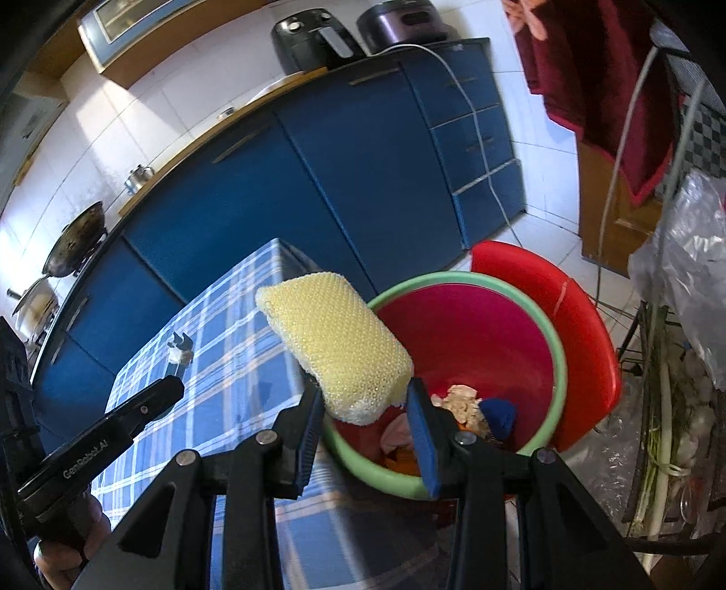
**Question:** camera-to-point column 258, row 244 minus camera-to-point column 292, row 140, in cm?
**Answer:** by 10.2 cm

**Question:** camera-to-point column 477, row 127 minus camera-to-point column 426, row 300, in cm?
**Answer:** by 38.2 cm

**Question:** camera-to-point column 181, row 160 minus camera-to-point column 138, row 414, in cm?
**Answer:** by 32.2 cm

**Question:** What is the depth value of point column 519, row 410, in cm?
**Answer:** The camera is 31.9 cm from point column 519, row 410.

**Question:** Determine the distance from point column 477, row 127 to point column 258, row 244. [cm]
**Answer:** It comes to 79.3 cm.

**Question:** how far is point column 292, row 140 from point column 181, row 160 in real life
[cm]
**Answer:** Just about 26.7 cm.

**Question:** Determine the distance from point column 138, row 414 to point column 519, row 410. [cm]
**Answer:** Best guess: 40.5 cm.

